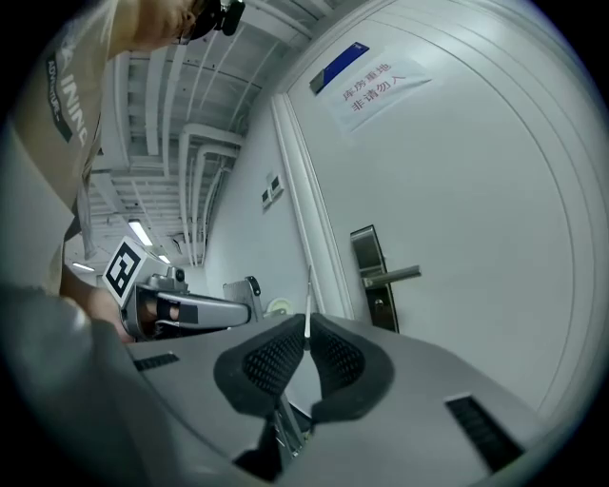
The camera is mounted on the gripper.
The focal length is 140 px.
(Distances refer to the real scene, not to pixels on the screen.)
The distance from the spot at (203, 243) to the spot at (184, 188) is 226.3 centimeters.
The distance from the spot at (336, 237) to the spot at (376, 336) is 37.8 centimeters.
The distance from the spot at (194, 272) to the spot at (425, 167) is 500.0 centimeters.
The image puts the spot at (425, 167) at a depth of 23.7 centimeters.
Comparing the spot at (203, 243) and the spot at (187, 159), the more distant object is the spot at (203, 243).
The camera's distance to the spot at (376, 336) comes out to 6.2 centimeters.
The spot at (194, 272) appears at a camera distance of 358.4 centimeters.
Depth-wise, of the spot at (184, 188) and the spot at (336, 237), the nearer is the spot at (336, 237).
